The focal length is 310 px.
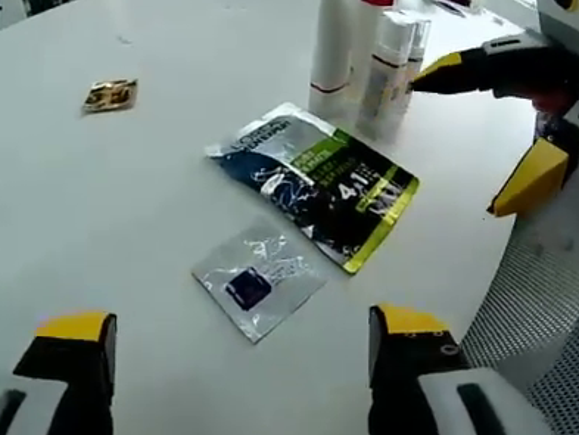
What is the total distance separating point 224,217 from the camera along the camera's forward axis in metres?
0.22

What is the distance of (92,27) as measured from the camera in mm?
457

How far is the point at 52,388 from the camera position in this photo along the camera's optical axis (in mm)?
53

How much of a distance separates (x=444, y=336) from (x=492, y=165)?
297 mm

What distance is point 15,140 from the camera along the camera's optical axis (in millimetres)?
240

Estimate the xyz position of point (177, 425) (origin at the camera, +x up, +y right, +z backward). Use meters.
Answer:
(-0.118, -0.054, -0.136)

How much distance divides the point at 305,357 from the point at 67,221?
0.654 feet

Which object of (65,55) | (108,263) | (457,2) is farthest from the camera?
(457,2)

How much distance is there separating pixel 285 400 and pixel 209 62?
0.39m

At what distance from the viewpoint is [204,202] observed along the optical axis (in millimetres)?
229

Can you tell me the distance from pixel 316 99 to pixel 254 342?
235 mm

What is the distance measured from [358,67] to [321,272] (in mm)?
215

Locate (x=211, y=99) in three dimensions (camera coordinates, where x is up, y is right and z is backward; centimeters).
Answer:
(12.8, -8.3, -31.3)

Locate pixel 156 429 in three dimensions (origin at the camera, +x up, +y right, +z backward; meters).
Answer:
(-0.122, -0.064, -0.132)

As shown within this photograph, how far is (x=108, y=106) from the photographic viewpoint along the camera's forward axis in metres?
0.29

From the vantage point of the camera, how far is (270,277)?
0.658 feet

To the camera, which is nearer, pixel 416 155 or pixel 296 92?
pixel 416 155

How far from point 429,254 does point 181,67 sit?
36.0 cm

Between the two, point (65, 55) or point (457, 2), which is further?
point (457, 2)

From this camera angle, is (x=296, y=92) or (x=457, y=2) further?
(x=457, y=2)

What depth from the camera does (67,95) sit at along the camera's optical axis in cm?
29.9

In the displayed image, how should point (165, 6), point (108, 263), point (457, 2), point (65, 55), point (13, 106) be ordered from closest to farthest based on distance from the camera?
point (108, 263) → point (13, 106) → point (65, 55) → point (165, 6) → point (457, 2)

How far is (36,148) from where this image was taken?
0.781 feet
